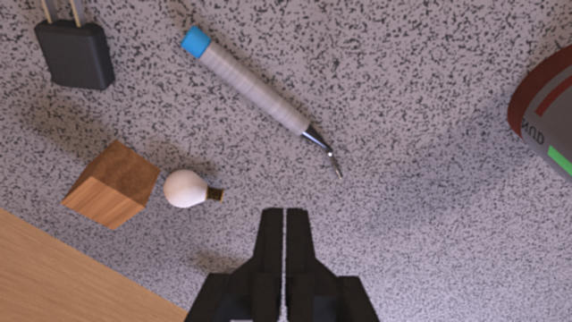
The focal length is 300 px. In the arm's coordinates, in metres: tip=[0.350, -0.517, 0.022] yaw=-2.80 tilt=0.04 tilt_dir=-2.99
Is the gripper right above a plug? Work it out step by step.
Plug: pixel (74, 49)
Spot straight below the gripper: (281, 118)
Error right in the image: about -0.100 m
Error up in the image: about 0.049 m
Image right, in the arm's axes = (cos(yaw), sin(yaw)) = (cos(-2.80), sin(-2.80)) = (-0.942, -0.335)
Image up, in the arm's axes = (-sin(yaw), cos(yaw)) = (0.335, -0.942)
Move = error right * image right + error up * image up = -0.100 * (-0.942, -0.335) + 0.049 * (0.335, -0.942) = (0.111, -0.013) m
Goal = tip + move = (0.350, -0.517) + (0.111, -0.013) = (0.461, -0.530) m
Distance to move = sqrt(0.111^2 + (-0.013)^2) = 0.112 m
Lined up (within 0.02 m)? 0.112 >= 0.02, so no
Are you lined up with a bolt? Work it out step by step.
Bolt: pixel (334, 163)
Spot straight below the gripper: (281, 118)
Error right in the image: about 0.038 m
Error up in the image: about -0.034 m
Image right, in the arm's axes = (cos(yaw), sin(yaw)) = (cos(-2.80), sin(-2.80)) = (-0.942, -0.335)
Image up, in the arm's axes = (-sin(yaw), cos(yaw)) = (0.335, -0.942)
Move = error right * image right + error up * image up = 0.038 * (-0.942, -0.335) + (-0.034) * (0.335, -0.942) = (-0.047, 0.019) m
Goal = tip + move = (0.350, -0.517) + (-0.047, 0.019) = (0.303, -0.498) m
Distance to move = sqrt((-0.047)^2 + 0.019^2) = 0.051 m
Lined up (within 0.02 m)? 0.051 >= 0.02, so no
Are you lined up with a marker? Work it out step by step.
Marker: pixel (249, 84)
Spot straight below the gripper: (281, 118)
Error right in the image: about -0.017 m
Error up in the image: about 0.029 m
Image right, in the arm's axes = (cos(yaw), sin(yaw)) = (cos(-2.80), sin(-2.80)) = (-0.942, -0.335)
Image up, in the arm's axes = (-sin(yaw), cos(yaw)) = (0.335, -0.942)
Move = error right * image right + error up * image up = -0.017 * (-0.942, -0.335) + 0.029 * (0.335, -0.942) = (0.026, -0.022) m
Goal = tip + move = (0.350, -0.517) + (0.026, -0.022) = (0.376, -0.539) m
Distance to move = sqrt(0.026^2 + (-0.022)^2) = 0.034 m
Lined up (within 0.02 m)? 0.034 >= 0.02, so no
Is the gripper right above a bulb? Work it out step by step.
Bulb: pixel (189, 189)
Spot straight below the gripper: (281, 118)
Error right in the image: about -0.061 m
Error up in the image: about -0.041 m
Image right, in the arm's axes = (cos(yaw), sin(yaw)) = (cos(-2.80), sin(-2.80)) = (-0.942, -0.335)
Image up, in the arm's axes = (-sin(yaw), cos(yaw)) = (0.335, -0.942)
Move = error right * image right + error up * image up = -0.061 * (-0.942, -0.335) + (-0.041) * (0.335, -0.942) = (0.044, 0.059) m
Goal = tip + move = (0.350, -0.517) + (0.044, 0.059) = (0.394, -0.458) m
Distance to move = sqrt(0.044^2 + 0.059^2) = 0.074 m
Lined up (within 0.02 m)? 0.074 >= 0.02, so no
